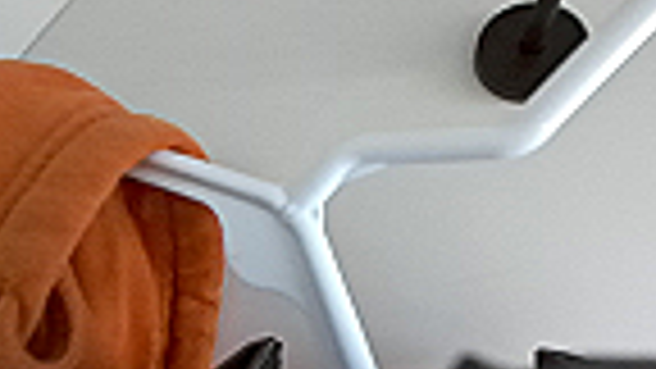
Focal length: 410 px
[INFO] camera-to-spot at pixel [576, 152] distance (mm): 194
[INFO] the spot at pixel [653, 230] distance from viewpoint (mm): 182
[INFO] d(the spot at pixel [576, 152], the spot at pixel [466, 52]) (mm): 73
[INFO] the spot at pixel [403, 357] camera depth (mm): 194
[INFO] estimated 3D distance, the spot at pixel [653, 230] to the spot at pixel [649, 29] (mm): 95
[INFO] the spot at pixel [330, 107]–the spot at pixel [403, 357] distance (mm): 133
[INFO] depth to the spot at pixel [517, 70] (mm): 199
[INFO] distance from camera to the spot at pixel [466, 52] (mm): 213
